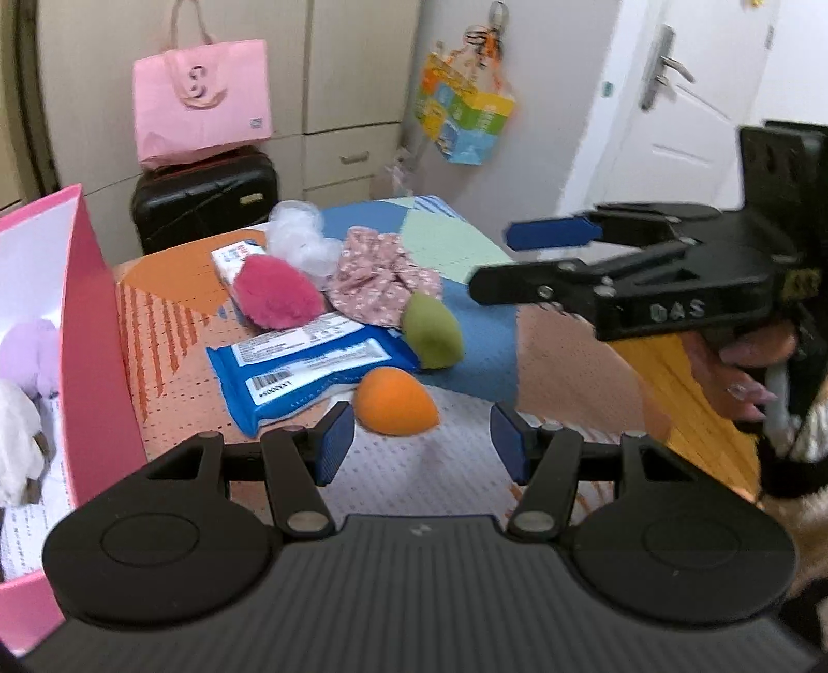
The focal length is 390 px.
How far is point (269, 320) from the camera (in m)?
0.244
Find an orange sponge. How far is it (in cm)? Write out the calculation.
Position in the image: (392, 403)
Edge pixels: (374, 368), (407, 435)
Size in the image = √((407 − 374)² + (435 − 368)²) = 75 px
Physical size ≈ 4.6 cm
Depth = focal length × physical size / size in the image = 390 × 4.6 / 75 = 23.9 cm
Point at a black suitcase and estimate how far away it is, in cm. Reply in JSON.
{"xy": [225, 192], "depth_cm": 73.3}
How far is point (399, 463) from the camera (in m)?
0.222
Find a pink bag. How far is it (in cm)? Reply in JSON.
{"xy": [200, 101], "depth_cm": 64.3}
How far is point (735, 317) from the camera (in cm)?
9.8
